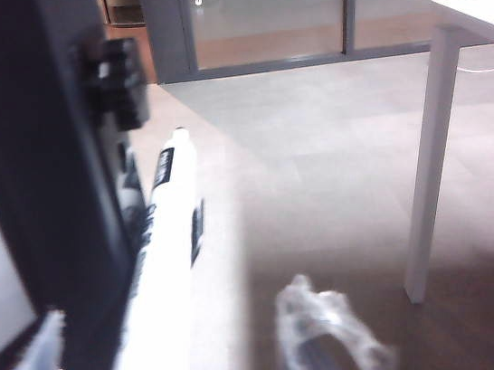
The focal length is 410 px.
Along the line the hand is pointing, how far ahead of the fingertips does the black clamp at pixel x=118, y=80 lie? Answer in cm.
~2.7 centimetres
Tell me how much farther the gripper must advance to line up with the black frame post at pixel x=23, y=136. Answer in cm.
~1.7 centimetres
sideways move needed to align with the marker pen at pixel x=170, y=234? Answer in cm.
0.4 centimetres left
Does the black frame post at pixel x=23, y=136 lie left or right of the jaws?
left
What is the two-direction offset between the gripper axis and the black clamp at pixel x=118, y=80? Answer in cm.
1.3 centimetres left; 4.6 centimetres up
